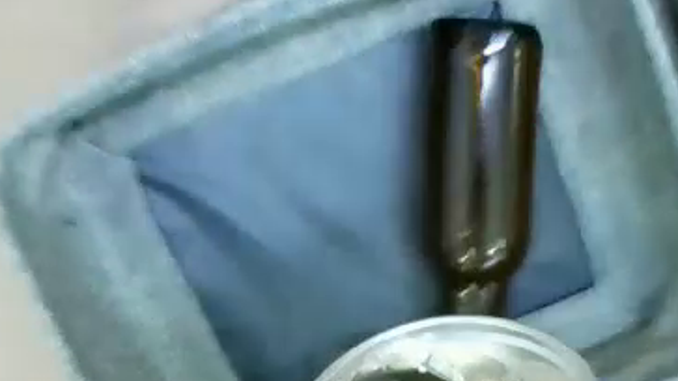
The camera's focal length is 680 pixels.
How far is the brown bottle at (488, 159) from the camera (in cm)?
30.5
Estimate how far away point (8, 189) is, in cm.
26.5
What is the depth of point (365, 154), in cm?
33.7
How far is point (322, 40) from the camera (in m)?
0.315
